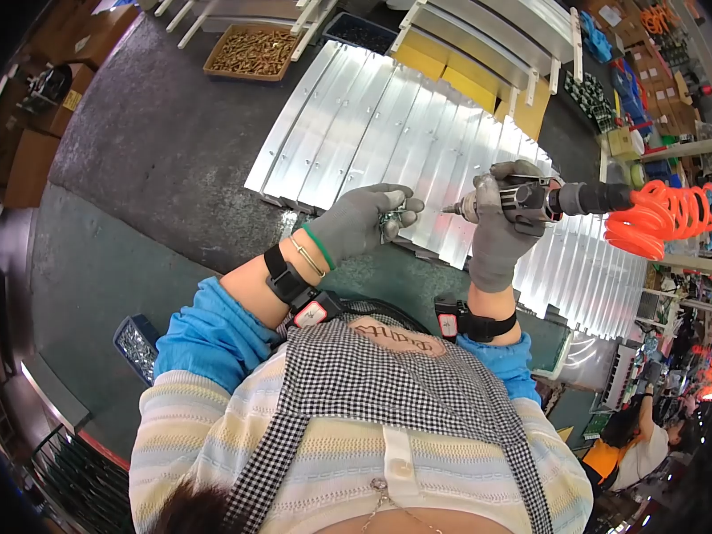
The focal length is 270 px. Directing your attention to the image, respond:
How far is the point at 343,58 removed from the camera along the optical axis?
356mm

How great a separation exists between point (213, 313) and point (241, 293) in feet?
0.136

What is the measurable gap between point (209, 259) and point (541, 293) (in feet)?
6.256

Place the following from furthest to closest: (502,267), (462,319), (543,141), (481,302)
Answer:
(543,141)
(462,319)
(481,302)
(502,267)

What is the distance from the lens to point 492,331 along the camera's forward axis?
304 mm

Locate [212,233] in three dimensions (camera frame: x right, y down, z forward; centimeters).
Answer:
(-26.1, -6.0, 44.4)

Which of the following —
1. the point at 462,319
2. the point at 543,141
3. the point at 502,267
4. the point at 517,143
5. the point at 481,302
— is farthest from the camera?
the point at 543,141

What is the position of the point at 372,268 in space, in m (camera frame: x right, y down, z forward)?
(0.031, 0.003, 0.496)

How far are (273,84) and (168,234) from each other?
1.143 feet

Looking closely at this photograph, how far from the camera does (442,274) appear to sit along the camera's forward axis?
528 mm

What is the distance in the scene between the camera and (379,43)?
42.4 centimetres

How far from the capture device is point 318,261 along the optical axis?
310 mm

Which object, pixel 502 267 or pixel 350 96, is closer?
pixel 502 267

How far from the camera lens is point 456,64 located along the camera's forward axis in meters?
0.455

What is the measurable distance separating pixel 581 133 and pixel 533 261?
1.109 meters

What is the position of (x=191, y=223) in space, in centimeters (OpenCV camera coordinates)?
(-30.3, -7.8, 43.2)

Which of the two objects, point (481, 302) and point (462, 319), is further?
point (462, 319)

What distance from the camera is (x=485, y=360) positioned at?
0.981ft

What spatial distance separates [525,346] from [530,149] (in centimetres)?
37.9

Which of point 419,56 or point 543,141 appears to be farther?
point 543,141

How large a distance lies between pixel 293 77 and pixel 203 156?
23.0 cm

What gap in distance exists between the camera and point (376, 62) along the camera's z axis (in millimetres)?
365

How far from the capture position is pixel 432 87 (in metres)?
0.383
